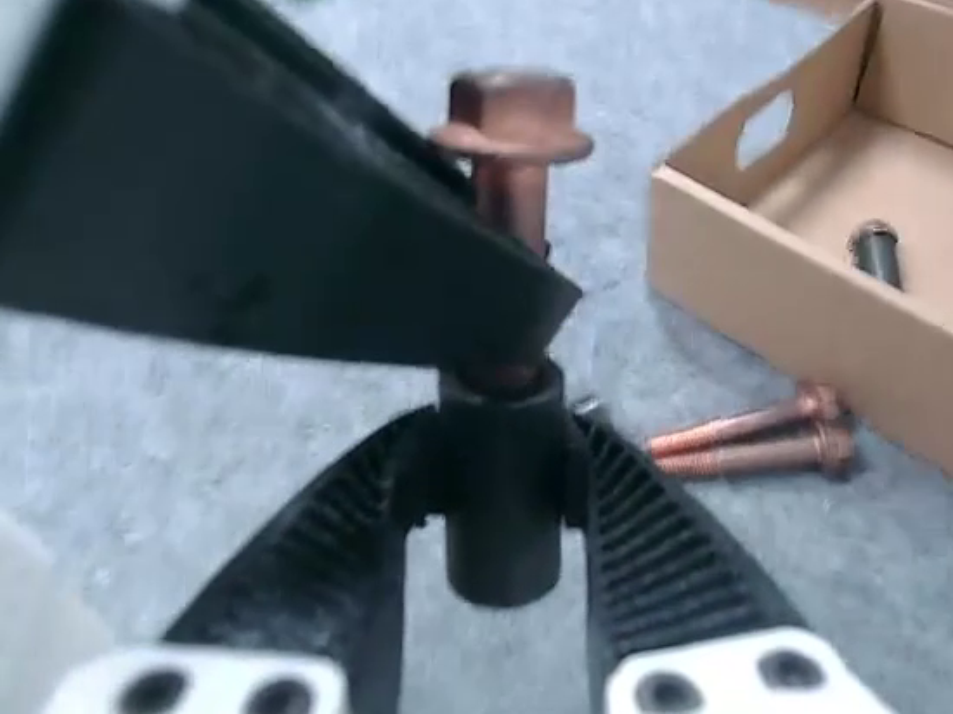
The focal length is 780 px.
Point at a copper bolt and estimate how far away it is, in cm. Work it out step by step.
Location: (818, 402)
Edge pixels: (651, 439), (837, 397)
Apparent size = √((837 - 651)² + (439 - 397)²) = 191 px
True size ≈ 6.6 cm
Depth = focal length × true size / apparent size = 780 × 6.6 / 191 = 27.0 cm
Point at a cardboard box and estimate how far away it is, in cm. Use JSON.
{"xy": [948, 125], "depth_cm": 37.6}
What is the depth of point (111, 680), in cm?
7.0
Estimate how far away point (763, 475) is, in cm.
27.4
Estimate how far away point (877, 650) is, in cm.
23.4
